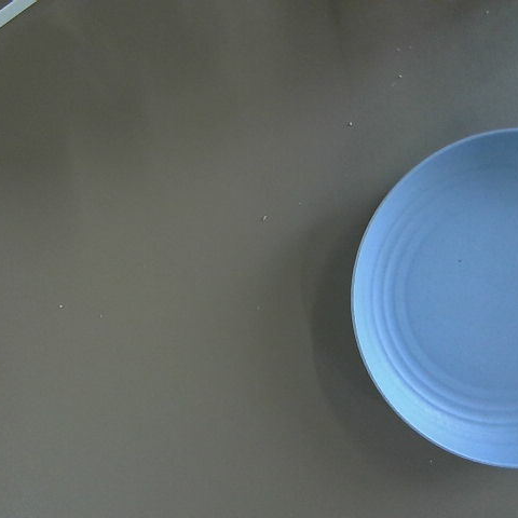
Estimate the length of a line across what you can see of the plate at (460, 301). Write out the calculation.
Actual span ≈ 20.5 cm
Edge pixels: (445, 147), (445, 450)
Span in the image = 450 - 147 = 303 px
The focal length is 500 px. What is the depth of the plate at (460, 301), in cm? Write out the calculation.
Depth = focal length * actual span / span in the image = 500 * 20.5 / 303 = 33.8 cm
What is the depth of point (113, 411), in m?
0.37
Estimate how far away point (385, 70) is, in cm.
36.0
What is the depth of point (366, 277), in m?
0.35
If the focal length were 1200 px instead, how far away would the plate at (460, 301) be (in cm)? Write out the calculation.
Depth = focal length * actual span / span in the image = 1200 * 20.5 / 303 = 81.2 cm
